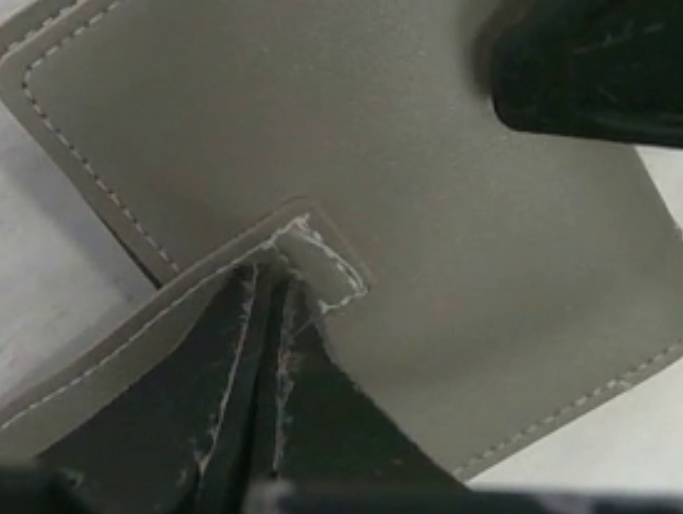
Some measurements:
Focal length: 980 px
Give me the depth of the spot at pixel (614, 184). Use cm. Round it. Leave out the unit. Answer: 15
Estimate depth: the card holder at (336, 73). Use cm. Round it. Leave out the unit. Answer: 14
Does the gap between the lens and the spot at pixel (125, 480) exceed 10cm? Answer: No
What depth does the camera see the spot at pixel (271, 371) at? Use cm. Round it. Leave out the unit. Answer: 10
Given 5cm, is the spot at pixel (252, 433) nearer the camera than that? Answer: No
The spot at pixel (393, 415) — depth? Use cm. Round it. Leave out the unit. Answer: 17
